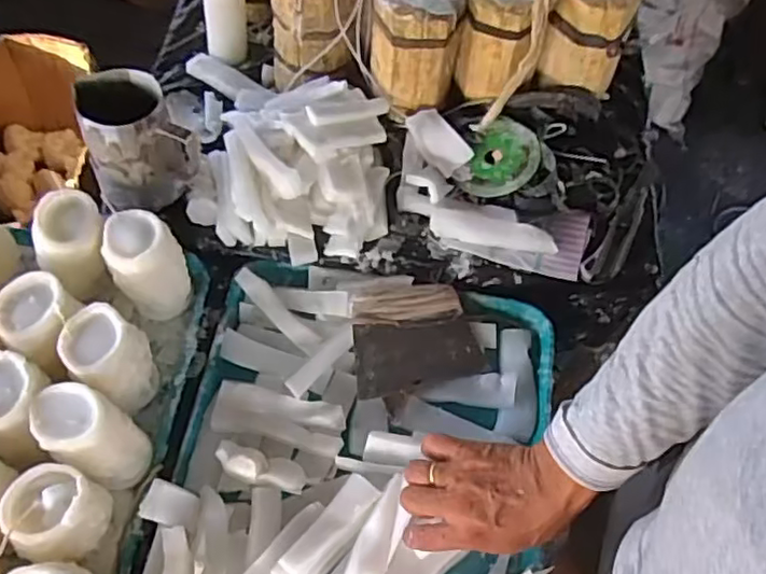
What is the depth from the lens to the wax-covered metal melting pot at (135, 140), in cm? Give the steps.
Edge pixels: (137, 69), (137, 210)
Physical size parallel to the image plane ≈ 14.2 cm
Apparent size = 210 − 69 = 141 px
Focal length ≈ 660 px
Depth = focal length × physical size ÷ apparent size = 660 × 14.2 ÷ 141 = 66.5 cm
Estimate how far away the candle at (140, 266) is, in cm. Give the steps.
Edge pixels: (117, 212), (172, 319)
Physical size parallel to the image plane ≈ 12.0 cm
Apparent size = √((172 − 117)² + (319 − 212)²) = 120 px
Depth = focal length × physical size ÷ apparent size = 660 × 12.0 ÷ 120 = 66.0 cm
